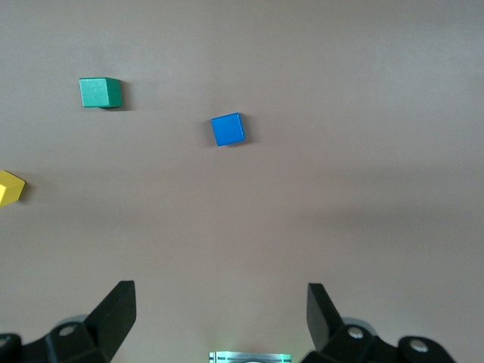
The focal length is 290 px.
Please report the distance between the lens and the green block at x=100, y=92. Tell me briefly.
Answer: I'd say 50.2 cm.
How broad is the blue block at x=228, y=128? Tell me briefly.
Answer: Approximately 5.3 cm.
